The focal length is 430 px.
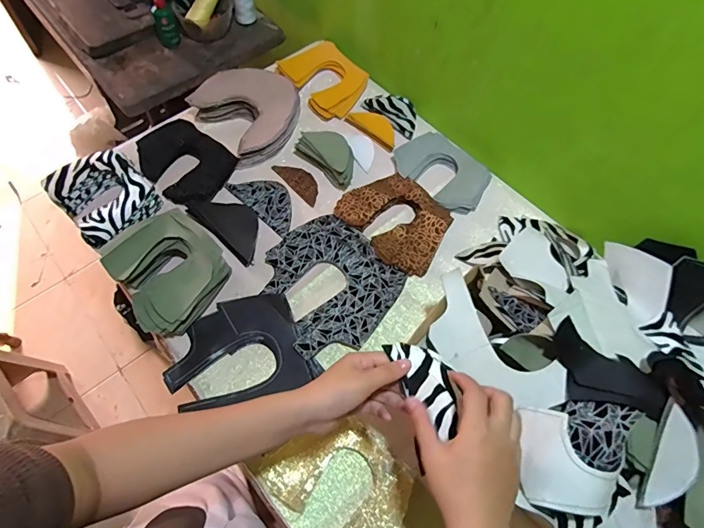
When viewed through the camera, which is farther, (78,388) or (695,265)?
(78,388)

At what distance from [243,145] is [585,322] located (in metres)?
0.558

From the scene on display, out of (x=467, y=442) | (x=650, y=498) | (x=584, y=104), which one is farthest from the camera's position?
(x=584, y=104)

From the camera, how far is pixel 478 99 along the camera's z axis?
0.710m

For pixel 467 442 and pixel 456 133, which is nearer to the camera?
pixel 467 442

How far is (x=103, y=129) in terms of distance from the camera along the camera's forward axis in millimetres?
1451

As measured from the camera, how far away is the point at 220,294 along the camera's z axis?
0.621 meters

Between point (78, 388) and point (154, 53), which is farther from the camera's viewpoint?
point (78, 388)

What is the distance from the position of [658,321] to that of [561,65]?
0.344 m

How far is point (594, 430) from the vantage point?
0.450 metres

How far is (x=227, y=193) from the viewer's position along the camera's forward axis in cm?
71.4

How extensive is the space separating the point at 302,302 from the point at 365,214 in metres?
0.179

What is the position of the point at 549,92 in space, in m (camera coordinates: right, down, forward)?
(0.267, -0.236, 0.615)

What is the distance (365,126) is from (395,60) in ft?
0.440

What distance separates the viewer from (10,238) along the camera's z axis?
141.6cm

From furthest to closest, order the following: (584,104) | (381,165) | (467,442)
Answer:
(381,165)
(584,104)
(467,442)

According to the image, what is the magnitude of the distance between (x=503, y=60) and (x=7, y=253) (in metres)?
1.658

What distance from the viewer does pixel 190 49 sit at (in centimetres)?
86.7

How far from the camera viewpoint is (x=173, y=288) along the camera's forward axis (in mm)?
579

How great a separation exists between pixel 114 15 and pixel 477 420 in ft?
3.307

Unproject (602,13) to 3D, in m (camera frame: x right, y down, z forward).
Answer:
(0.280, -0.284, 0.514)

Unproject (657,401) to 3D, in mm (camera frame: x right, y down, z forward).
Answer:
(299, 136, 455)

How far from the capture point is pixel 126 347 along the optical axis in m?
1.251
